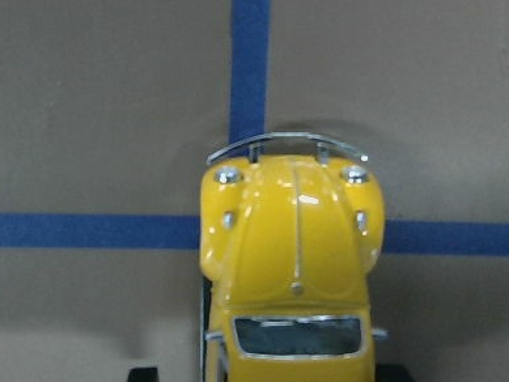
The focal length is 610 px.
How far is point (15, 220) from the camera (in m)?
0.17
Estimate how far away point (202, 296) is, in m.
0.18
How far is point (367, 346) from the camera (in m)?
0.14
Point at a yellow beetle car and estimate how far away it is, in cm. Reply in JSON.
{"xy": [292, 221], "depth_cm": 14.3}
